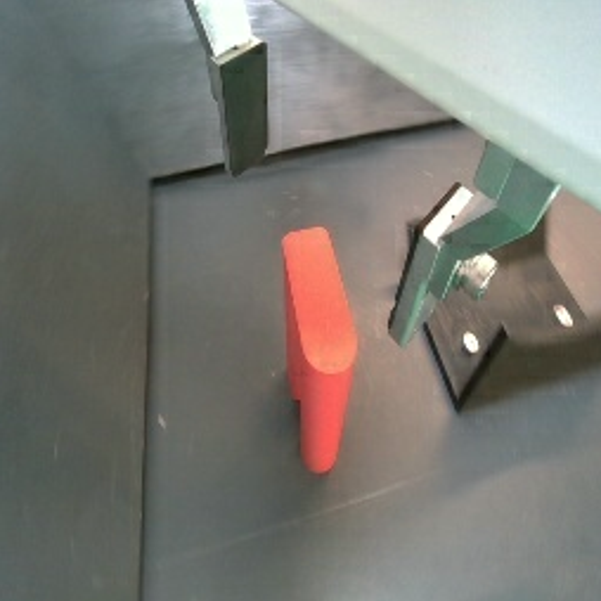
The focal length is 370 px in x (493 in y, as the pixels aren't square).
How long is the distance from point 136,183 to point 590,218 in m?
0.410

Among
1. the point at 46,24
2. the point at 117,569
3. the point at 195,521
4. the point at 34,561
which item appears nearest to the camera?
the point at 34,561

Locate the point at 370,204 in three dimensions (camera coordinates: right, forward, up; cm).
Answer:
(6.4, 34.4, 6.6)

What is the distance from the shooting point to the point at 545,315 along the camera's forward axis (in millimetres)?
280

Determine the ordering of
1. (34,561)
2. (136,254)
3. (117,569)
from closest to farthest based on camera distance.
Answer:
(34,561) → (117,569) → (136,254)

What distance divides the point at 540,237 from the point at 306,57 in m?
0.240

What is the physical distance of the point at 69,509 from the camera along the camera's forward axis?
0.613 ft

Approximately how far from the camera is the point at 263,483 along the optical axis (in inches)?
9.11

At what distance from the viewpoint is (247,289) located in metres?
0.299

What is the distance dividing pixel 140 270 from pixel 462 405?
24.8 centimetres

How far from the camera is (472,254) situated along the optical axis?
0.333 feet

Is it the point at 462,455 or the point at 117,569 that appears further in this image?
the point at 462,455

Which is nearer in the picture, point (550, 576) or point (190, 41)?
point (550, 576)

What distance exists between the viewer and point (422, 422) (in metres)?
0.250

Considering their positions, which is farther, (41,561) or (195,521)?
(195,521)

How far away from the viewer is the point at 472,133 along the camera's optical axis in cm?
39.3

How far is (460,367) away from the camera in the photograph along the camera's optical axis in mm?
261

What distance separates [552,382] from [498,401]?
0.041 metres

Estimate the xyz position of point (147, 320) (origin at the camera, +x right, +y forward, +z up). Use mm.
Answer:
(-117, 281, -12)

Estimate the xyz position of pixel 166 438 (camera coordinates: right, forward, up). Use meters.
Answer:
(-0.089, 0.244, -0.069)

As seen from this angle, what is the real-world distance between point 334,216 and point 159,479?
21.4cm

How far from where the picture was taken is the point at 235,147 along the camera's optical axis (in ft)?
0.508

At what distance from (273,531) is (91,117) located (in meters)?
0.294
